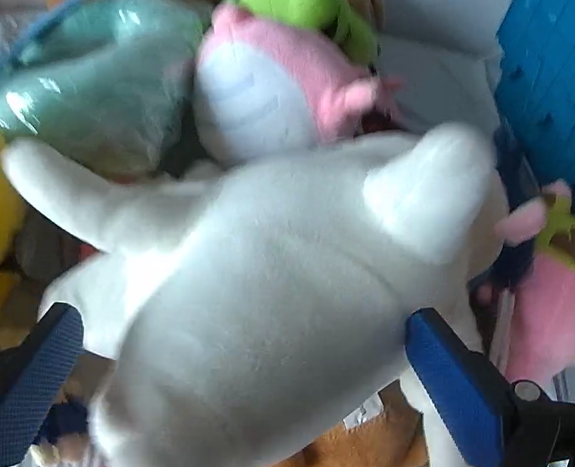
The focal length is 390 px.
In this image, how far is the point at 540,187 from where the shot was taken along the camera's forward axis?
0.499 m

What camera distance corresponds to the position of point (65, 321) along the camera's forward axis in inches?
3.63

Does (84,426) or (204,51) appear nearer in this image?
(84,426)

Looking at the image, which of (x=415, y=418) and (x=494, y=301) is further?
(x=494, y=301)

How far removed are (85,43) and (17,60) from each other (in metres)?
0.084

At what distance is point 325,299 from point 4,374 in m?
0.091

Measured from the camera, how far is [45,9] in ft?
1.684

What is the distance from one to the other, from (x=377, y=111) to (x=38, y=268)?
36.5 cm

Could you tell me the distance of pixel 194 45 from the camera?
11.91 inches

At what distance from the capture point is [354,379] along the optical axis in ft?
0.382

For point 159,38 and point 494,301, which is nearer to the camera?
point 159,38

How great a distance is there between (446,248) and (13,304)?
32.7 centimetres

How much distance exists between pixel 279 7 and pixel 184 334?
13.24 inches

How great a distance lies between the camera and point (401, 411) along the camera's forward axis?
171 millimetres

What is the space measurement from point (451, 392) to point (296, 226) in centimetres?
7.2

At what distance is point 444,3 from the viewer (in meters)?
0.636

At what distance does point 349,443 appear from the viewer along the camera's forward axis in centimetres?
16.8

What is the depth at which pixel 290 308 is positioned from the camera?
0.374ft

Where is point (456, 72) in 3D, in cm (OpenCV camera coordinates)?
(33.2, -29.5, 64.1)

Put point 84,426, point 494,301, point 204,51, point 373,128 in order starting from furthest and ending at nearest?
point 373,128, point 494,301, point 204,51, point 84,426

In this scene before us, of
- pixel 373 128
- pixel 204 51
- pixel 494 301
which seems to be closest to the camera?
pixel 204 51

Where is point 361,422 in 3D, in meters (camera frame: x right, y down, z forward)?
(0.036, 0.088, 0.164)

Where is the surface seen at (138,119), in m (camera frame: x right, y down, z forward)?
(-0.105, -0.080, 0.252)
